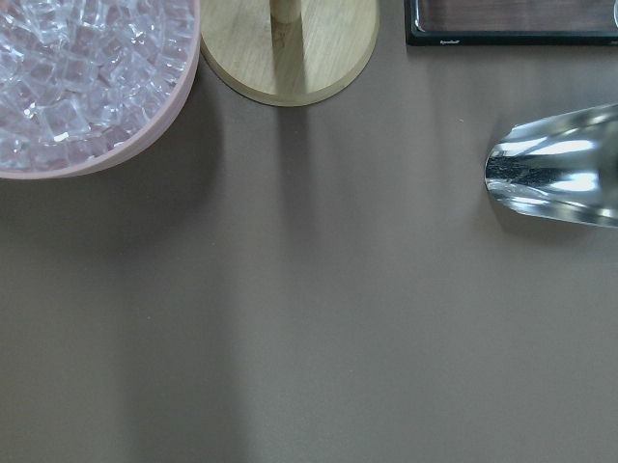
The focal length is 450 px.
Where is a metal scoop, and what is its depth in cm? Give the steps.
Position in the image: (560, 169)
Edges: (551, 117), (551, 219)
Span in the image = 219 - 117 = 102 px
Physical span: about 8.2 cm
Depth = focal length * physical span / span in the image = 450 * 8.2 / 102 = 36.2 cm
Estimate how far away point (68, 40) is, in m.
0.31
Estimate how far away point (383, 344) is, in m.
0.36
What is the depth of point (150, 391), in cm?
34.9
